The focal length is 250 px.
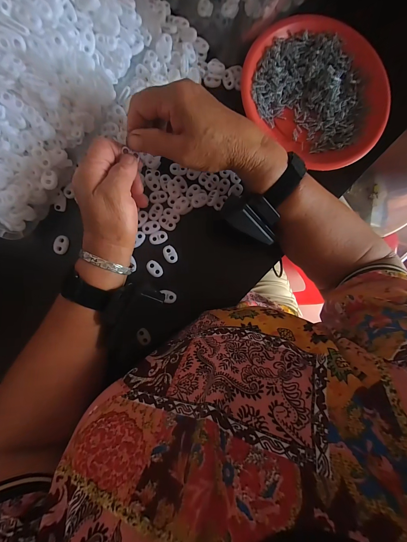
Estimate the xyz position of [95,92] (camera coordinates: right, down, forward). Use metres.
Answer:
(-0.118, -0.197, 0.271)

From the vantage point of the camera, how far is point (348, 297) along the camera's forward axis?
0.244 m

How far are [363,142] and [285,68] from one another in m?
0.139

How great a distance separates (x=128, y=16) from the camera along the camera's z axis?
26.7cm

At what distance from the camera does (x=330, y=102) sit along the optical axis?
0.323 m

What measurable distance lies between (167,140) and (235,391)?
0.730 feet

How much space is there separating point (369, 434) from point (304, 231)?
188 mm

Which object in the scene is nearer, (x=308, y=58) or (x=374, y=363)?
(x=374, y=363)

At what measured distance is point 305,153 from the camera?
1.084 ft

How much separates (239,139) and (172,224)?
0.127m

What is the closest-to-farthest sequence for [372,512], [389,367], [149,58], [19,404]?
[372,512] → [389,367] → [19,404] → [149,58]

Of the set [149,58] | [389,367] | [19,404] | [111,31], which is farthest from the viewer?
[149,58]

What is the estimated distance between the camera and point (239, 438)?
6.47 inches

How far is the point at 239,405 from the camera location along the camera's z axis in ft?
0.587

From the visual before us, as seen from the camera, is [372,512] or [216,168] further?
[216,168]

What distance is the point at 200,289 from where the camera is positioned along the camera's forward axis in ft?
1.356

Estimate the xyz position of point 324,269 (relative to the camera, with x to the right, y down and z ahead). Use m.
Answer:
(0.146, -0.002, 0.298)

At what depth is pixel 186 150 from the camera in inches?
8.85

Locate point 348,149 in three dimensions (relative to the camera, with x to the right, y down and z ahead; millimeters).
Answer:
(190, -160, 323)

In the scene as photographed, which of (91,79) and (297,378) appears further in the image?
(91,79)

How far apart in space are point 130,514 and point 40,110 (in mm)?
338

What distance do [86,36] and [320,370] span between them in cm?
38.6

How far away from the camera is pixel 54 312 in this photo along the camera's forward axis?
240 mm
